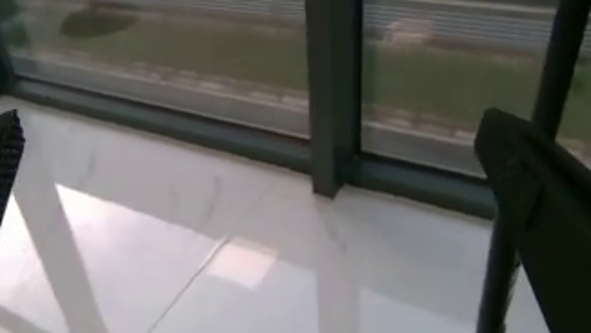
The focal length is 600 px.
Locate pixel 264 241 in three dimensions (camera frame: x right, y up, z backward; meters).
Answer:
(-0.081, -0.177, -1.423)

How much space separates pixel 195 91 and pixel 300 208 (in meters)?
0.523

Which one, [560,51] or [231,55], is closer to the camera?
[560,51]

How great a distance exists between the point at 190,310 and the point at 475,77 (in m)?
0.813

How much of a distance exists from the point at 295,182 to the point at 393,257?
1.107 ft

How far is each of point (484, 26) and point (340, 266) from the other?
0.593m

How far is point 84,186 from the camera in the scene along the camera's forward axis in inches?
63.16

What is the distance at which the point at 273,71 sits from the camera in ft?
5.253

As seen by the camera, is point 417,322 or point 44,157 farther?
point 44,157

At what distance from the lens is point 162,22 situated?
1640 millimetres

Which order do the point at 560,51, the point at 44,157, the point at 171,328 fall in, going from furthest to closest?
the point at 44,157, the point at 171,328, the point at 560,51

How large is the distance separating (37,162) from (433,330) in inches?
46.60

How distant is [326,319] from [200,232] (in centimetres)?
38.6

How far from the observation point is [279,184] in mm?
1572

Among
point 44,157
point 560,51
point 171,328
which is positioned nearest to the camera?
point 560,51

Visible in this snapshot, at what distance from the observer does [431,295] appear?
1.280m

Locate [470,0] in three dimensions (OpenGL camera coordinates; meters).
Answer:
(0.351, 0.342, -1.281)

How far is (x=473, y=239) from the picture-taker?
1.396 meters

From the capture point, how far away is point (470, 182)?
1508 mm

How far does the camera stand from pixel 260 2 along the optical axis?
1470 millimetres

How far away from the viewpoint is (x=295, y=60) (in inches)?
60.68

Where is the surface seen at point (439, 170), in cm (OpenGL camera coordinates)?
(34.8, -0.8, -156.9)
